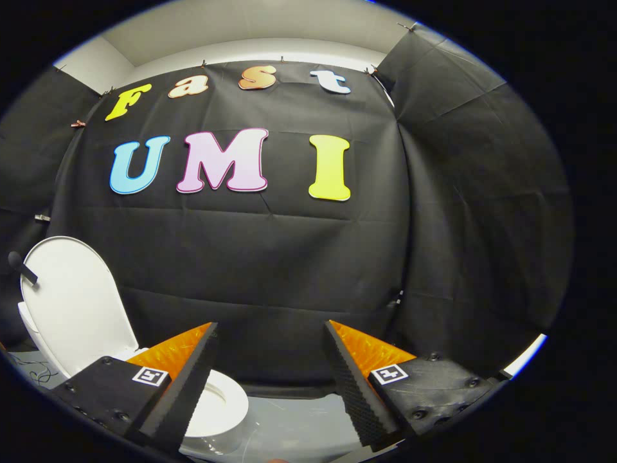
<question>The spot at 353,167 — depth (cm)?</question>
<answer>Looks like 79.6 cm.</answer>
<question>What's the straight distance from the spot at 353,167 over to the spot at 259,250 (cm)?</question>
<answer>approx 52.0 cm</answer>
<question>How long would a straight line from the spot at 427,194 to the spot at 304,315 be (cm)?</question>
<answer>They're about 67.0 cm apart.</answer>
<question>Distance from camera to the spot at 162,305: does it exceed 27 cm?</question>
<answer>yes</answer>
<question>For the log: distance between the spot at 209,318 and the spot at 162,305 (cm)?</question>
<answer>My estimate is 21.1 cm.</answer>
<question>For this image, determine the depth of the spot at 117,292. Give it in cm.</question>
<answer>46.1 cm, roughly.</answer>
